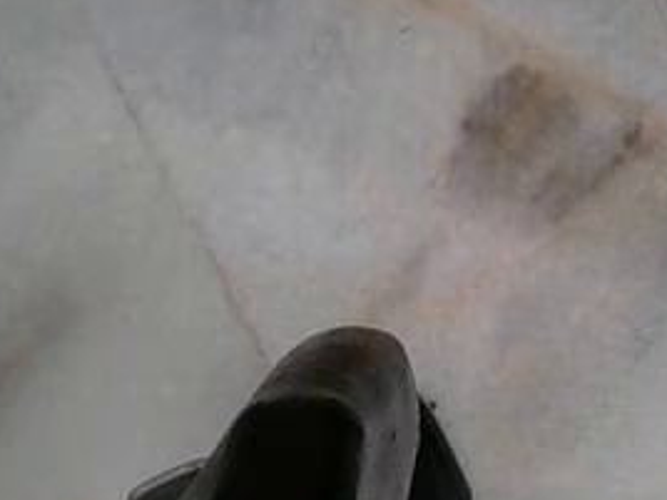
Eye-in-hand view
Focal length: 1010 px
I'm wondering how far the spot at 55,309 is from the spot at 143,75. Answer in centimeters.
Best guess: 16.0 cm.
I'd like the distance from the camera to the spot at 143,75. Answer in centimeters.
The spot at 143,75 sits about 66.3 cm away.
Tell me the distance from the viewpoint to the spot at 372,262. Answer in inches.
Looks like 25.0 in.
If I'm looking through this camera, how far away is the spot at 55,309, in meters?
It's 0.670 m away.
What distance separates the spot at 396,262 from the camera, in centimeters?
Estimated at 63.2 cm.
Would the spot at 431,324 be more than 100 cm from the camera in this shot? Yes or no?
no
